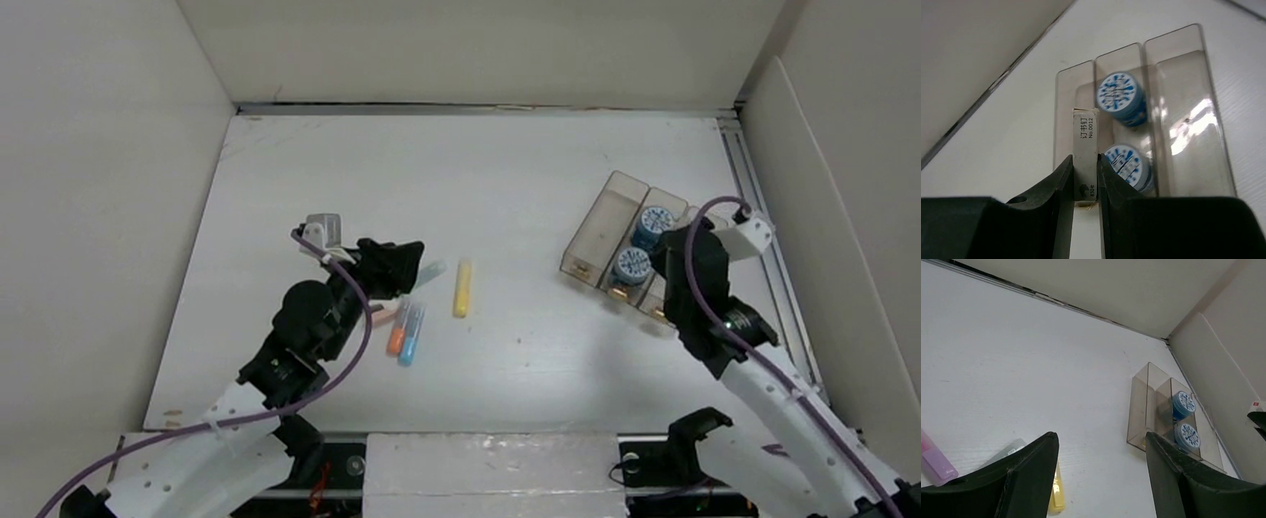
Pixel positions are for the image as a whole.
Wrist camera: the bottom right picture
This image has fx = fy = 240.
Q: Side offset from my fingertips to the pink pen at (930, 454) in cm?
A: left: 20.5 centimetres
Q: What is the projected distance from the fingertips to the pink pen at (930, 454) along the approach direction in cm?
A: 5.4 centimetres
